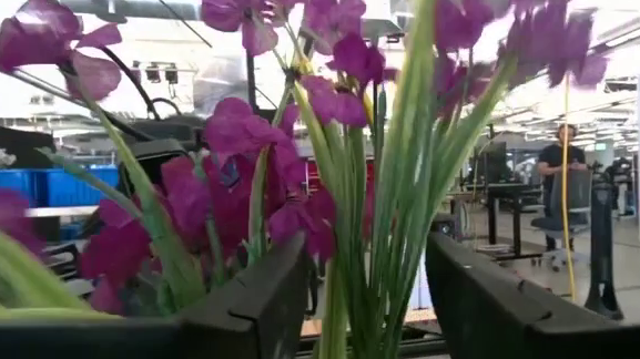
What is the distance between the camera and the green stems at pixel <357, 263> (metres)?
0.112
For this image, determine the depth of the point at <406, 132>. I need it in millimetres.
110
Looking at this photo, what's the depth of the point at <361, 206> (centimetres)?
11.4
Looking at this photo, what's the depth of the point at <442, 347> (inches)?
19.9
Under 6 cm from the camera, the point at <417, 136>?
no
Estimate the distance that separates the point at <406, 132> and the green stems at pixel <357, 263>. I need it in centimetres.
4.4
